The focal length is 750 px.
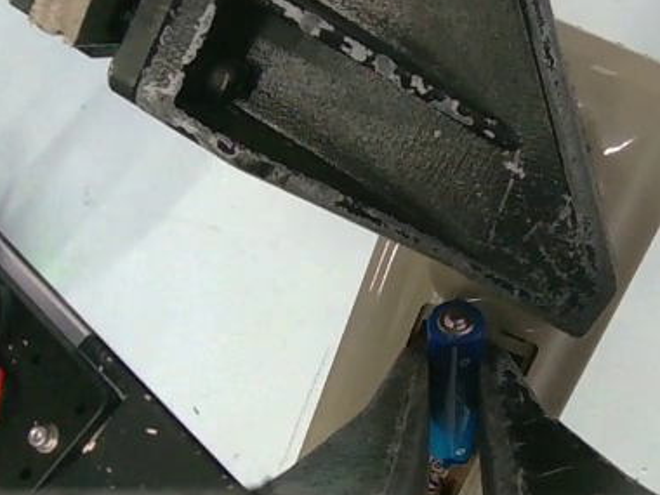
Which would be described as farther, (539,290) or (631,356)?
(631,356)

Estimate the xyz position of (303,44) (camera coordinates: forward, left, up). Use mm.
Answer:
(121, 4, 32)

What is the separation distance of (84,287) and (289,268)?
118mm

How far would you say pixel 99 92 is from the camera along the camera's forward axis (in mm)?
469

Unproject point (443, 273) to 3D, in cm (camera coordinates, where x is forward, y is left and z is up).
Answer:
(14.0, -2.2, -0.5)

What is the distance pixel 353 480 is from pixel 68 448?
1.100ft

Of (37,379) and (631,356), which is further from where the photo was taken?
(37,379)

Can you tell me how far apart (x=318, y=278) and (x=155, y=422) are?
4.17 inches

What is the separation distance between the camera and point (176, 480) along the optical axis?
365 mm

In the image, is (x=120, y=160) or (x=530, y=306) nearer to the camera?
(x=530, y=306)

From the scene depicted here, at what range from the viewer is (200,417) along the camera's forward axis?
373mm

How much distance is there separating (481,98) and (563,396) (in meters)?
0.064

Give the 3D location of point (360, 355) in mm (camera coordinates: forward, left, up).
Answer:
(153, -7, -22)

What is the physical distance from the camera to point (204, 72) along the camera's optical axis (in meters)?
0.115

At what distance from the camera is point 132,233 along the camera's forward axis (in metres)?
0.425

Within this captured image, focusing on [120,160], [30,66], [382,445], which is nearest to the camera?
[382,445]

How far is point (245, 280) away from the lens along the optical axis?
389 millimetres

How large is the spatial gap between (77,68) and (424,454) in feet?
1.433

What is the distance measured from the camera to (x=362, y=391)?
0.155 metres

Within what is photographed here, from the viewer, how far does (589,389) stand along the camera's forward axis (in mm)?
306

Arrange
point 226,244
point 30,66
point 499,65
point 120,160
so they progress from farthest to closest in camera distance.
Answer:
point 30,66 → point 120,160 → point 226,244 → point 499,65

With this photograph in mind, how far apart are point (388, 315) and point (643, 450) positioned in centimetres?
19.8

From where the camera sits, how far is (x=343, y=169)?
126mm
